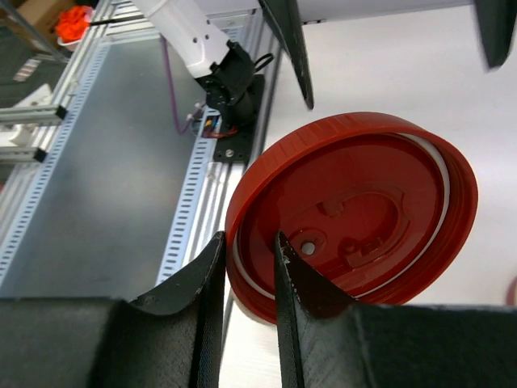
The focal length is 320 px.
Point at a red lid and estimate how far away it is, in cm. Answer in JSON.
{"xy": [372, 197], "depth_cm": 15.1}
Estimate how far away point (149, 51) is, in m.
0.777
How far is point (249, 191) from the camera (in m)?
0.127
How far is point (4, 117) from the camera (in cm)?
78.9
